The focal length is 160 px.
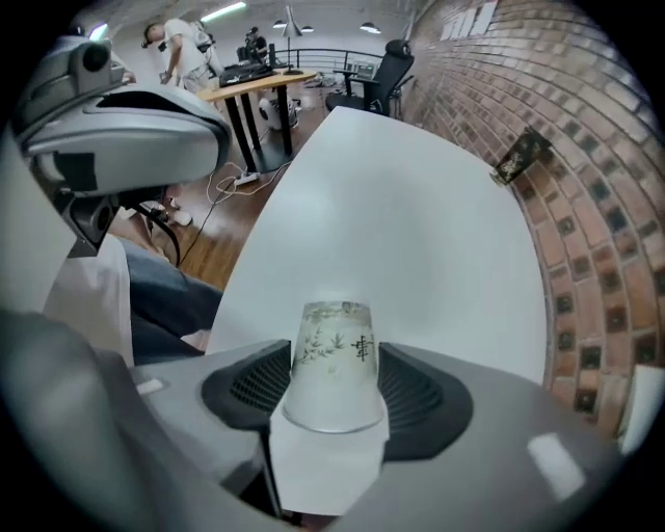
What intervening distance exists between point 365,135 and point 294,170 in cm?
19.5

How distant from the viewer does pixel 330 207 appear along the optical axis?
0.204 meters

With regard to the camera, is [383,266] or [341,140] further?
[341,140]

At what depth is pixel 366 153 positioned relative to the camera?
257mm

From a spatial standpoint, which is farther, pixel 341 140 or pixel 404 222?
pixel 341 140

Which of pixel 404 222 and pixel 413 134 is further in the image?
pixel 413 134

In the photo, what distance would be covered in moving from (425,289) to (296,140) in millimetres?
2064

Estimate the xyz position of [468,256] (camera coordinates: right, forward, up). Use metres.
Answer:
(0.206, 0.198, 0.013)

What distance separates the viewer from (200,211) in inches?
42.75

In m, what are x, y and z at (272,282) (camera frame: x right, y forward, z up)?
(-0.067, 0.165, -0.020)

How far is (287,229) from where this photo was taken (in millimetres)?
188

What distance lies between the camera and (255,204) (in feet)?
3.726

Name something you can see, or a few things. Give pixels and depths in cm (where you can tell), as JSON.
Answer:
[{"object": "pale translucent cup", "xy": [330, 364]}, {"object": "white table", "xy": [416, 229], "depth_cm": 20.5}]

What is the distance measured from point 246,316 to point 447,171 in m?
0.443

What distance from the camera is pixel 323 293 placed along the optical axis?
0.541 feet

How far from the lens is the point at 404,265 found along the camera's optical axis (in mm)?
184

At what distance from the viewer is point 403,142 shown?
0.290 meters

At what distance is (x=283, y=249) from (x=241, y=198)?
1.316m
